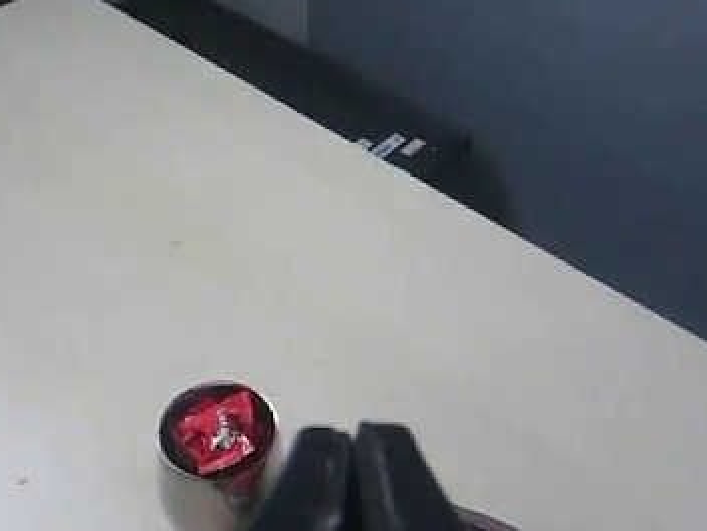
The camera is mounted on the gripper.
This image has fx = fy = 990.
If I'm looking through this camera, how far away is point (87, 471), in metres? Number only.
0.62
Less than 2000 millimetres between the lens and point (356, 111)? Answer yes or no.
Yes
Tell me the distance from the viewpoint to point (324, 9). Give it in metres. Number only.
1.32
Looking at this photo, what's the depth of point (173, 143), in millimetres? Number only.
866
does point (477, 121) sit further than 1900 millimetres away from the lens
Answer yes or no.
No
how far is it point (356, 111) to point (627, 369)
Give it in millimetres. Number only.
654
